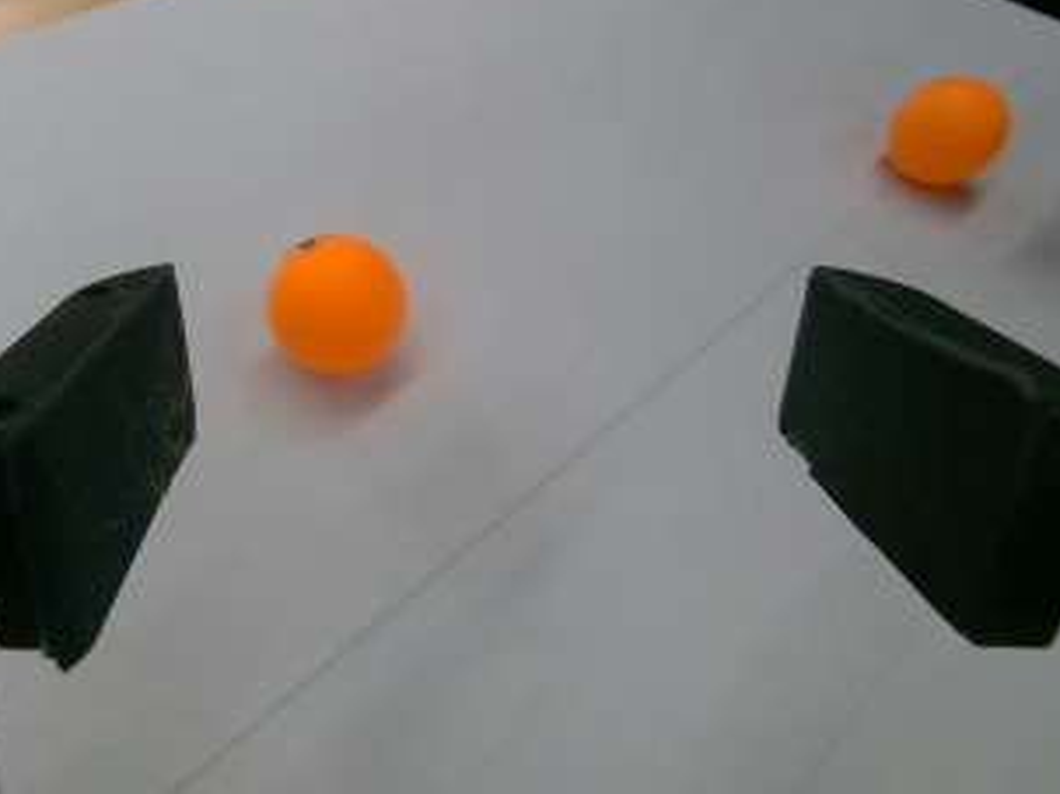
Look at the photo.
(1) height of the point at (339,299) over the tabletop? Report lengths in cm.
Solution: 3.3
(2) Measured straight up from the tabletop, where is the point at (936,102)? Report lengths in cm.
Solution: 3.4
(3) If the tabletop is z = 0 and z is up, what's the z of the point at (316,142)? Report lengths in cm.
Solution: 0.0
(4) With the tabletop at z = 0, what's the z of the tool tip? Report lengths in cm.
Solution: 10.3
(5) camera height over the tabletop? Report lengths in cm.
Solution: 18.6
